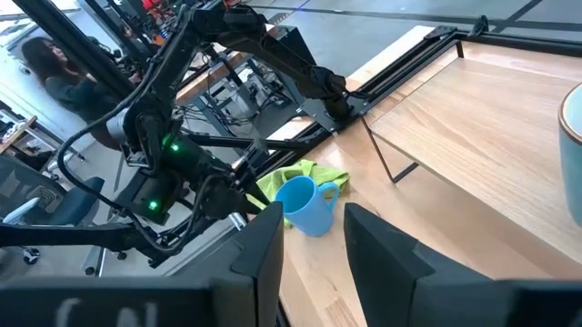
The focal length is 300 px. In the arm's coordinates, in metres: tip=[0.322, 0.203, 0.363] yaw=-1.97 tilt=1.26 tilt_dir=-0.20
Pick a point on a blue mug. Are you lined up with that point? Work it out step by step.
Blue mug: at (307, 210)
Where the gripper would land if lowered vertically: below the picture
Error right in the picture ≈ -0.159 m
Error up in the picture ≈ 0.266 m
Picture right, in the arm's axes = (cos(yaw), sin(yaw)) = (cos(-1.97), sin(-1.97)) = (-0.389, -0.921)
Picture up, in the arm's axes = (-sin(yaw), cos(yaw)) = (0.921, -0.389)
Move = error right × picture right + error up × picture up = -0.159 × (-0.389, -0.921) + 0.266 × (0.921, -0.389) = (0.307, 0.043) m
New position = tip + move = (0.322, 0.203) + (0.307, 0.043) = (0.629, 0.246) m
Length of the move = √(0.307² + 0.043²) = 0.310 m
Lined up (within 0.02 m)? 0.310 ≥ 0.02, so no
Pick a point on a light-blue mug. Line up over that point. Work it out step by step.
Light-blue mug: at (566, 151)
Where the gripper would land if lowered vertically: below the picture
Error right in the picture ≈ 0.132 m
Error up in the picture ≈ 0.091 m
Picture right, in the arm's axes = (cos(yaw), sin(yaw)) = (cos(-1.97), sin(-1.97)) = (-0.389, -0.921)
Picture up, in the arm's axes = (-sin(yaw), cos(yaw)) = (0.921, -0.389)
Move = error right × picture right + error up × picture up = 0.132 × (-0.389, -0.921) + 0.091 × (0.921, -0.389) = (0.032, -0.157) m
New position = tip + move = (0.322, 0.203) + (0.032, -0.157) = (0.354, 0.046) m
Length of the move = √(0.032² + (-0.157)²) = 0.160 m
Lined up before the move (within 0.02 m)? 0.160 ≥ 0.02, so no
